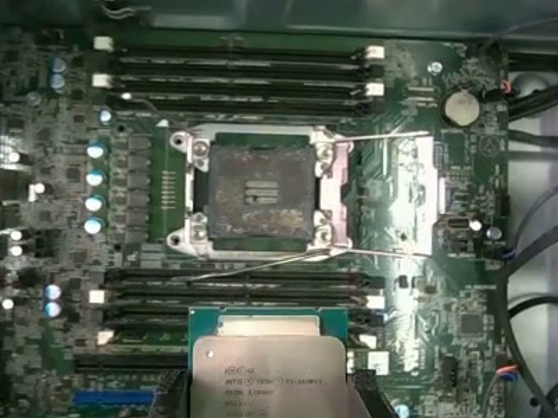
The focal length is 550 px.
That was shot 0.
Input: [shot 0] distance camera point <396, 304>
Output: 32.2 cm
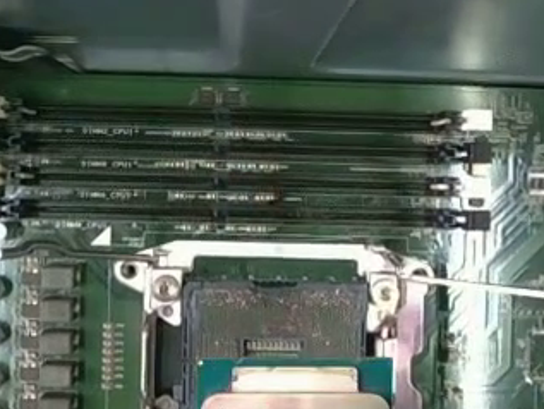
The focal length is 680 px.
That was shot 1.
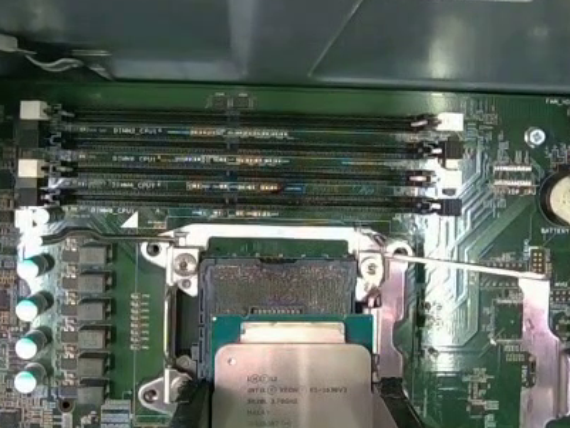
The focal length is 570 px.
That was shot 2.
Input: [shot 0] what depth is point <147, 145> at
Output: 29.9 cm
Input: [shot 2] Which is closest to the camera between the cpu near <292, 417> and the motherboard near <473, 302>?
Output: The cpu
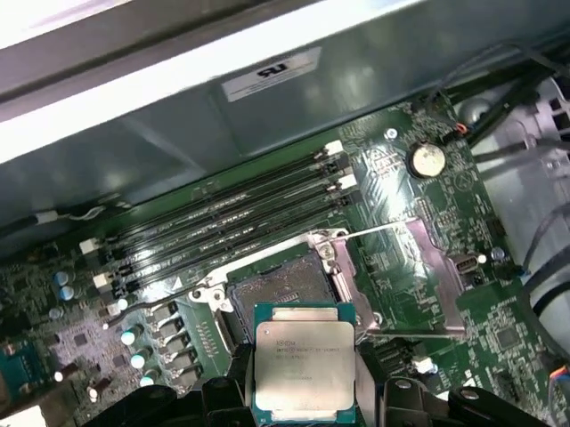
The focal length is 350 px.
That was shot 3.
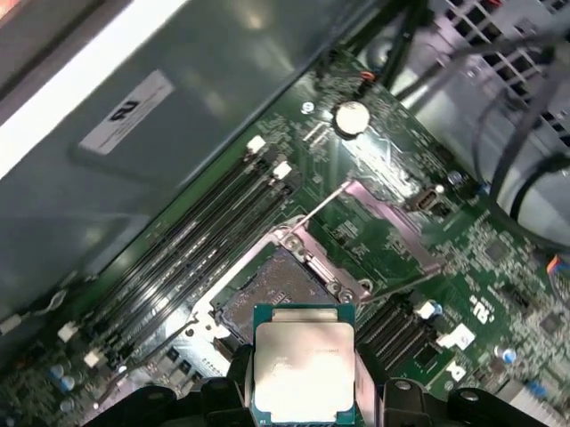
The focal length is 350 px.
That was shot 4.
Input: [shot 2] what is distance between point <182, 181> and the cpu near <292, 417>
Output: 9.7 cm
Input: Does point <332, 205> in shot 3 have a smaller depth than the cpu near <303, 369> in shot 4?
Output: No
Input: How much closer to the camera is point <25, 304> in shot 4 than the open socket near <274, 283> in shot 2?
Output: 4.9 cm
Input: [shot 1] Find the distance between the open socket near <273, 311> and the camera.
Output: 21.9 cm
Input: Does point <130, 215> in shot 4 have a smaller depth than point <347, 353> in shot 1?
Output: Yes
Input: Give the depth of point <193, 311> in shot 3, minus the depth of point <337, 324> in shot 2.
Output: 5.1 cm
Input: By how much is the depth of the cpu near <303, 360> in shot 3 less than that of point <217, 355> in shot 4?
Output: 6.1 cm
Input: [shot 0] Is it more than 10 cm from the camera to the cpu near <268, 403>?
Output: Yes
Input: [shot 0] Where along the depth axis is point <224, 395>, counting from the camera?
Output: 15.5 cm
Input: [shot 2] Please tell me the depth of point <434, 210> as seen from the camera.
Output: 21.0 cm
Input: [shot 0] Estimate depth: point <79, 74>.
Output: 29.9 cm
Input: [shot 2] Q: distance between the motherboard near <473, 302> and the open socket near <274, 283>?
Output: 7.9 cm
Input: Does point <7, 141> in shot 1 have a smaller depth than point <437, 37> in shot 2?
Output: No
